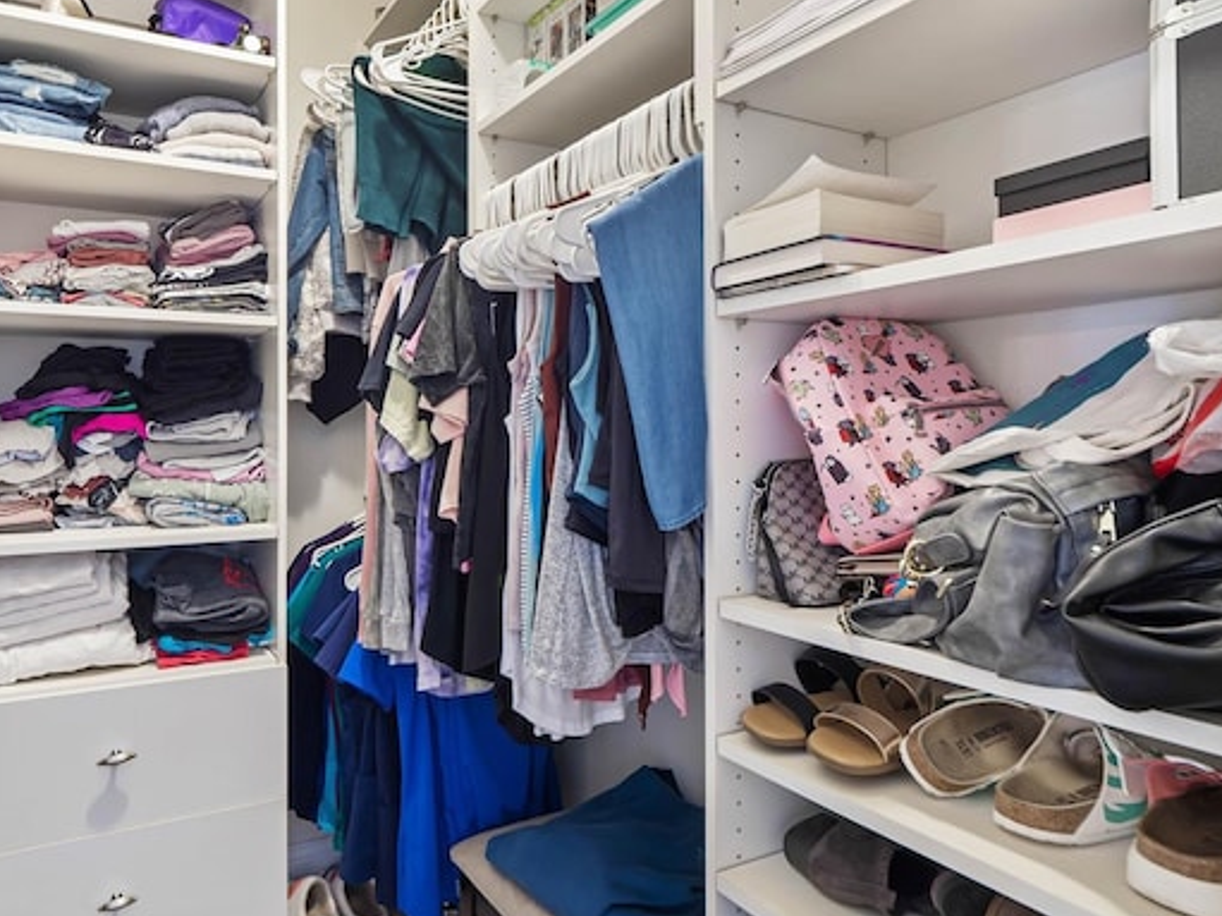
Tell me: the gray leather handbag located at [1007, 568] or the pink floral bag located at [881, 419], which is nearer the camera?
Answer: The gray leather handbag.
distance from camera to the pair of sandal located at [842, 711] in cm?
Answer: 117 centimetres.
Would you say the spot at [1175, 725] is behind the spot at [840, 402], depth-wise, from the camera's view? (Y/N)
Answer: N.
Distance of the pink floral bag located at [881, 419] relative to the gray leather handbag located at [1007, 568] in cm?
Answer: 28 centimetres.
